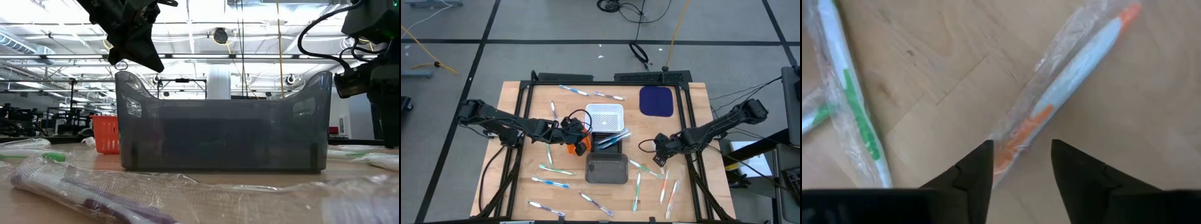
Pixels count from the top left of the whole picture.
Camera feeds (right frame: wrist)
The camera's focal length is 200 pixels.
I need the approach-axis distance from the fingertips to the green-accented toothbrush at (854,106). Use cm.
3 centimetres

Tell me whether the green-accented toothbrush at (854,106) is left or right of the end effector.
left

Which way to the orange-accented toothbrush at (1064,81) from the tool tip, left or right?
right

